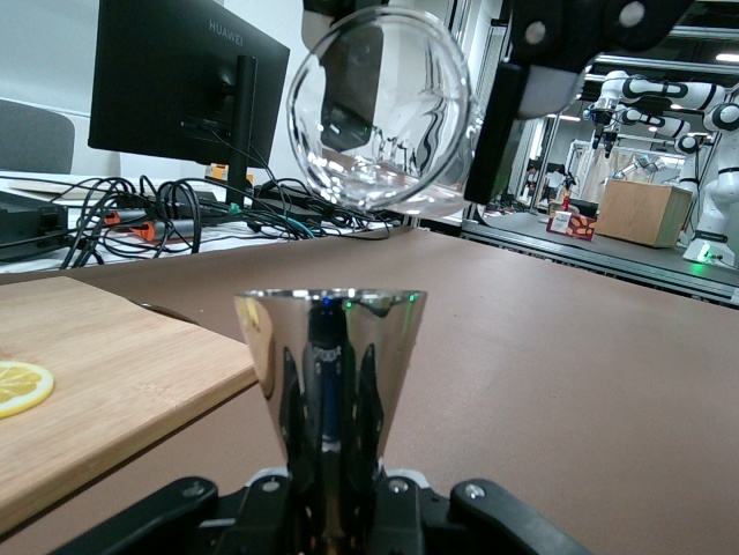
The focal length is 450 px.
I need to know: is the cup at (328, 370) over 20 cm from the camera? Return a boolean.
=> false
